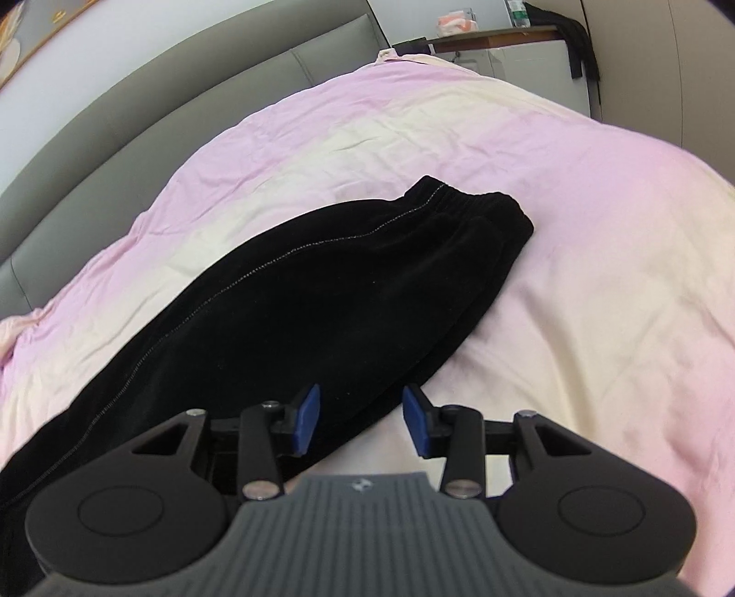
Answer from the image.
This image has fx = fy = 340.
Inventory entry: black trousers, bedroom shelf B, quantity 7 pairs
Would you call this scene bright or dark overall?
bright
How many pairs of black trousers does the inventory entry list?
7 pairs
Find the depth of the surface at (152,76). (Unit: mm) Leave out the unit.
713
The surface at (565,82) or the grey padded headboard at pixel (137,101), which one's closer?
grey padded headboard at pixel (137,101)
distance camera the surface at (197,144)
(Unit: mm) Leave out the unit.
820
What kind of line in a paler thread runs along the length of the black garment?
stitching
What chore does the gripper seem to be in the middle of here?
handling or folding clothing
